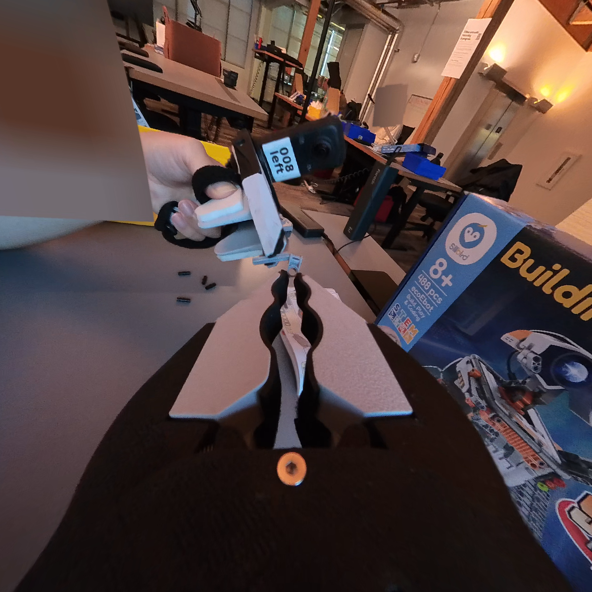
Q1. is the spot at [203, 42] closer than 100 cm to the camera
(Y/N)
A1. N

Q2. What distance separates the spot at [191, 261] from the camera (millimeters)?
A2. 388 mm

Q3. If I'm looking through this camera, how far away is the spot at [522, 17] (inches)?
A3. 157.8 in

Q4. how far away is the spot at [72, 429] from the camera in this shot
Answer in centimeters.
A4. 19.6 cm

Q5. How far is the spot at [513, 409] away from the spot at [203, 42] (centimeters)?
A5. 299.2 cm

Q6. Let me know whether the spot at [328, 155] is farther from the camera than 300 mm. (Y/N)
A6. N

